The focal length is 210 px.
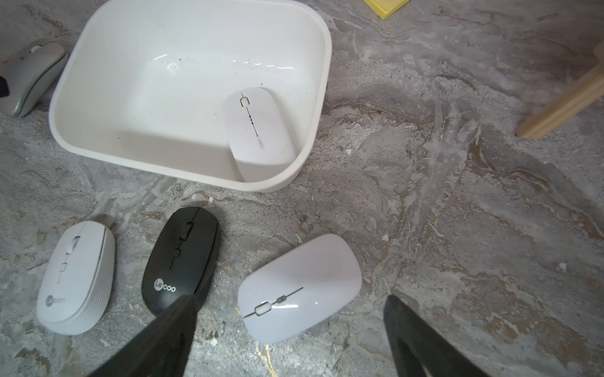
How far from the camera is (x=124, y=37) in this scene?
22.8cm

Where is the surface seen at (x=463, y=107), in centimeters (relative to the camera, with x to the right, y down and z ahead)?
(18.2, -7.6, 22.0)

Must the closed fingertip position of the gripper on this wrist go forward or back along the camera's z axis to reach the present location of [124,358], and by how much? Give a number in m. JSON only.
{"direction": "back", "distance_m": 0.034}

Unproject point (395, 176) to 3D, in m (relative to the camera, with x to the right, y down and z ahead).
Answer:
(0.106, -0.009, 0.212)

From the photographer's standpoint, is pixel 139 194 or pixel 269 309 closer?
pixel 269 309

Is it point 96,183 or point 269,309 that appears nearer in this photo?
point 269,309

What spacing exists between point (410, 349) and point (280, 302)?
0.119 metres

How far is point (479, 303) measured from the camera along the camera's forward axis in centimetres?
18.1

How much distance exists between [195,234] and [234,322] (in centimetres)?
8.6

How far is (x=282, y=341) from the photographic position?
19.2cm

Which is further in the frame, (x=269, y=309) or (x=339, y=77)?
(x=339, y=77)

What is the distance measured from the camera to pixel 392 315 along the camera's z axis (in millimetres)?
88

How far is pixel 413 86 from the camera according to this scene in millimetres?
231

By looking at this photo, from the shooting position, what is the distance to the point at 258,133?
204 millimetres

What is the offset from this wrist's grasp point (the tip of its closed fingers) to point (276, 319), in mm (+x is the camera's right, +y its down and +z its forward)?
(-12, 54, 82)

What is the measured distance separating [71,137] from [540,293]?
43.1 cm

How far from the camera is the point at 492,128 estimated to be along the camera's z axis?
8.34 inches

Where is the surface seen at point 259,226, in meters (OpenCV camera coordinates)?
(-0.031, 0.040, 0.217)

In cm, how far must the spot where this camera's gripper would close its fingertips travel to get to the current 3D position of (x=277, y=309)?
9.4

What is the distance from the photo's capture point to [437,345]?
6.4 centimetres

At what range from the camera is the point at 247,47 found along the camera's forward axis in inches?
9.53

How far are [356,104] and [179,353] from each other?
241 millimetres

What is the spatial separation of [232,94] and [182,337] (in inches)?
8.51

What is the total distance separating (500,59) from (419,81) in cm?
8.7

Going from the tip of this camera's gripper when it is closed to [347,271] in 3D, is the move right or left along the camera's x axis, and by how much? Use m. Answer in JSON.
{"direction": "right", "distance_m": 0.049}
